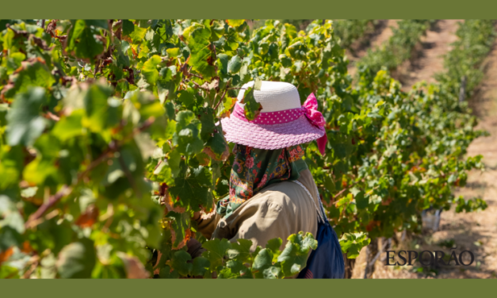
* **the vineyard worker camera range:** 7 ft
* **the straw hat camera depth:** 7 ft
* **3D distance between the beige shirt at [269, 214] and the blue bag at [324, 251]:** 1 ft
